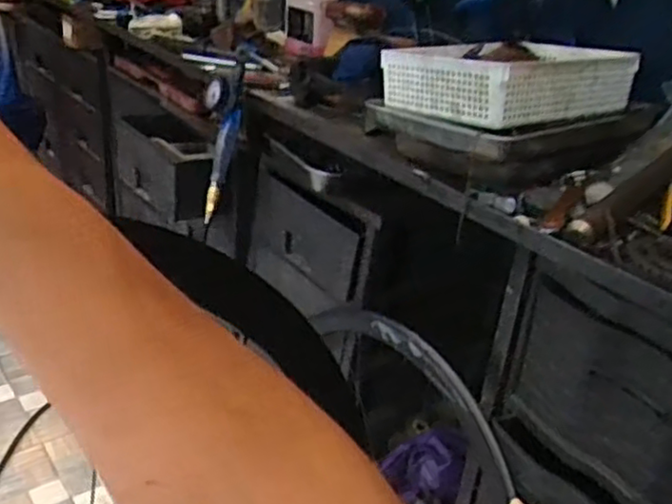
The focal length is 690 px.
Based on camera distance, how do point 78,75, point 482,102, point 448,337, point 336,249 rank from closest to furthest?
point 482,102 → point 448,337 → point 336,249 → point 78,75

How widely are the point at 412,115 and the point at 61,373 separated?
826mm

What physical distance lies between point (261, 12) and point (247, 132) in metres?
0.637

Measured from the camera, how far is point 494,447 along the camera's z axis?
3.019 ft

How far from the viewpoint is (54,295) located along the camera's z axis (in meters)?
0.205

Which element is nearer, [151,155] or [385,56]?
[385,56]

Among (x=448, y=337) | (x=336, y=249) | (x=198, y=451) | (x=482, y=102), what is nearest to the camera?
(x=198, y=451)

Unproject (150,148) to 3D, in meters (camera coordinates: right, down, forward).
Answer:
(-0.365, -0.204, 1.364)

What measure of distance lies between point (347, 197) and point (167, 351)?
922 mm

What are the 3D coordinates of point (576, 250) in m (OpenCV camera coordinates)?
(0.274, -0.002, 0.789)

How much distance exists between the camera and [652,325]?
74.1 centimetres

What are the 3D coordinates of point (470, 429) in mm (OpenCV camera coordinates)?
(185, 243, 948)

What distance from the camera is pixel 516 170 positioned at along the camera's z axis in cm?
92.7

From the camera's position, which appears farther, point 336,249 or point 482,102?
point 336,249

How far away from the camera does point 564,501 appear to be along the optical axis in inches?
33.34

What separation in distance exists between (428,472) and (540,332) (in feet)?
1.577

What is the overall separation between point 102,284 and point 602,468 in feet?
2.561

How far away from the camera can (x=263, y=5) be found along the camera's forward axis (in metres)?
1.803

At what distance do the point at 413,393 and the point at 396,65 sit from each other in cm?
66.3

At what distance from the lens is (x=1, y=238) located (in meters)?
0.196

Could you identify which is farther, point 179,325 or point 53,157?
point 53,157

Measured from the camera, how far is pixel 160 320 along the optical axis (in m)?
0.224

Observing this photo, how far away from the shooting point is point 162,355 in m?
0.222
